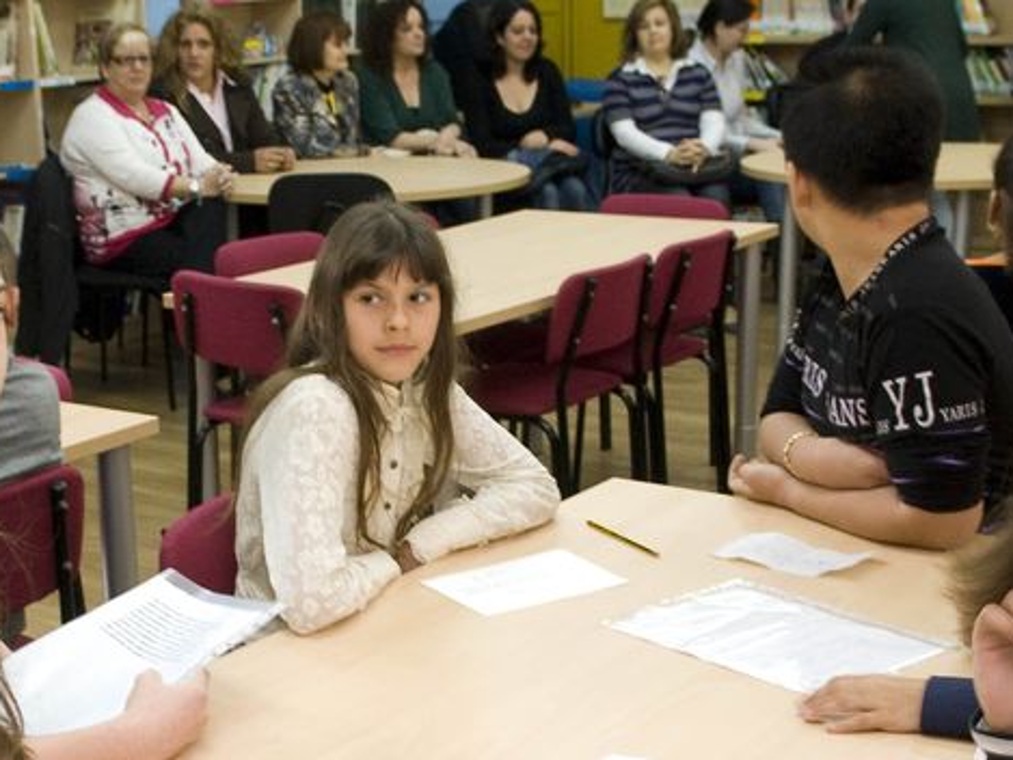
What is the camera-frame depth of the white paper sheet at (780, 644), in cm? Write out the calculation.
Opposite edges: (616, 625), (942, 652)
Real span across the line of sight ≈ 36.8 cm
Span in pixels = √((942 − 616)² + (652 − 625)²) = 327 px
Focal length ≈ 1970 px
Depth = focal length × real span / span in pixels = 1970 × 36.8 / 327 = 221.7 cm
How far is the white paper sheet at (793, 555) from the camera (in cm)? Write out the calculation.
Opposite edges: (715, 552), (871, 559)
Real span across the line of sight ≈ 20.0 cm
Span in pixels = √((871 − 715)² + (559 − 552)²) = 156 px
Depth = focal length × real span / span in pixels = 1970 × 20.0 / 156 = 252.6 cm
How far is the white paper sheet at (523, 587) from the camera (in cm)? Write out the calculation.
Opposite edges: (425, 585), (623, 579)
Real span across the line of sight ≈ 24.5 cm
Span in pixels = √((623 − 425)² + (585 − 579)²) = 198 px
Depth = focal length × real span / span in pixels = 1970 × 24.5 / 198 = 243.8 cm
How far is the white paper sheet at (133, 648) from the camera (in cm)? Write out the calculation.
Opposite edges: (24, 734), (271, 602)
Real span across the line of sight ≈ 30.6 cm
Span in pixels = √((271 − 24)² + (734 − 602)²) = 280 px
Depth = focal length × real span / span in pixels = 1970 × 30.6 / 280 = 215.3 cm
